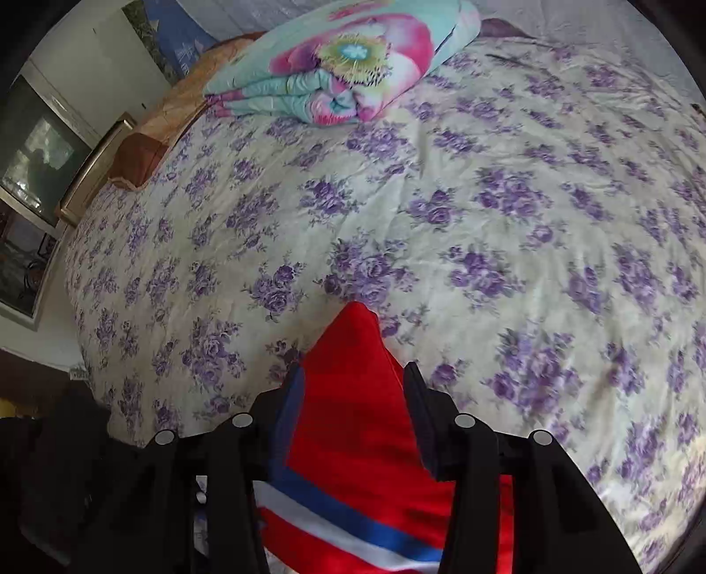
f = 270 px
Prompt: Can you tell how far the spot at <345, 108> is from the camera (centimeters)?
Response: approximately 27.4 cm

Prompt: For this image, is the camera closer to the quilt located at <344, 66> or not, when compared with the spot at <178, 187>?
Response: yep

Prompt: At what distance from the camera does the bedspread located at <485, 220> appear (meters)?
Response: approximately 0.215 m

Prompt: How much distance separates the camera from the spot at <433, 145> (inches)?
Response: approximately 10.1 in

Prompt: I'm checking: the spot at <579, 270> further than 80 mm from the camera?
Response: yep

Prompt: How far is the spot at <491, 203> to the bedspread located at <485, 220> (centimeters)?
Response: approximately 2.2 cm

